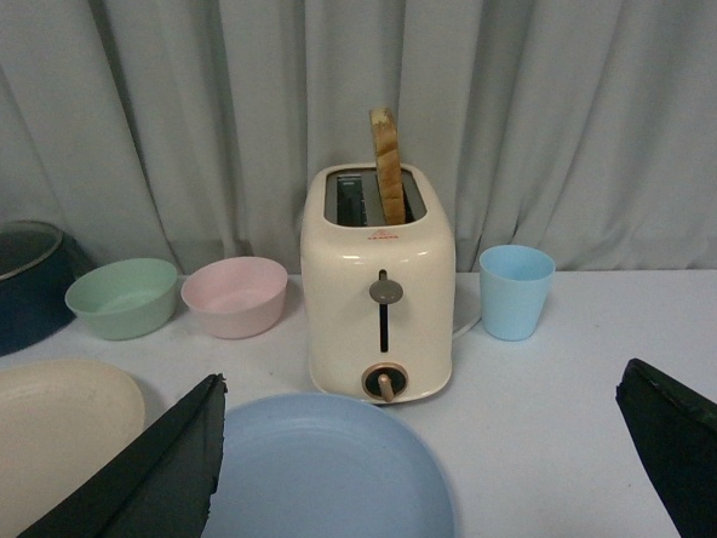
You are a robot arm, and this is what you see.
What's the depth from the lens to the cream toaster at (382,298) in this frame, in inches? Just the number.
13.6
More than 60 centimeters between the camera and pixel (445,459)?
No.
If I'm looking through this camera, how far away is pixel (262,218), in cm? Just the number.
57.5
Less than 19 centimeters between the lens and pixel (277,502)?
No.
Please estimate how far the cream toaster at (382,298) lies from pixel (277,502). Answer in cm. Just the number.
16.8
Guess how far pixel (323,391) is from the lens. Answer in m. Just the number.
0.434
